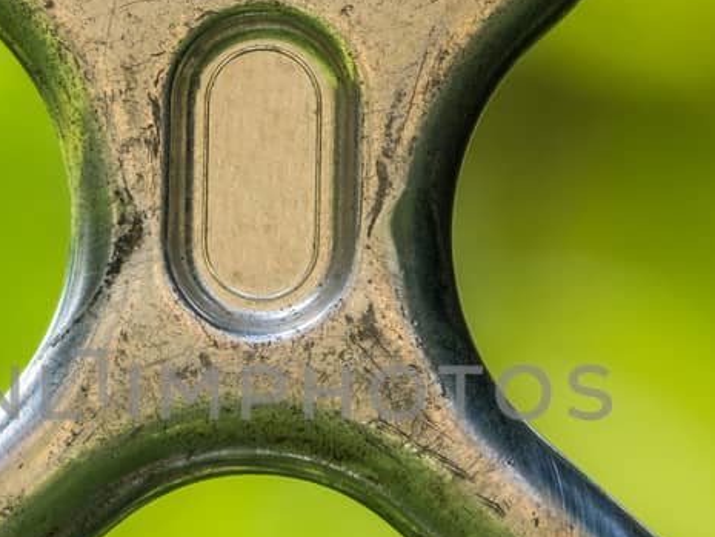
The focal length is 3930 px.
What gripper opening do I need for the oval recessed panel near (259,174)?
0.014 m.
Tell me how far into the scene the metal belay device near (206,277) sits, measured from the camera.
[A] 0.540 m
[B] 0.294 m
[B] 0.294 m
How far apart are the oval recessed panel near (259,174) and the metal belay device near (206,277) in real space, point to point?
0.009 m.
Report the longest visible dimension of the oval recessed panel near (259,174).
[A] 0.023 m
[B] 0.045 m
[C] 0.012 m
[A] 0.023 m
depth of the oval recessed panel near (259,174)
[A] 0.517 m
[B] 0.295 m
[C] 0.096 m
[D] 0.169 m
[B] 0.295 m
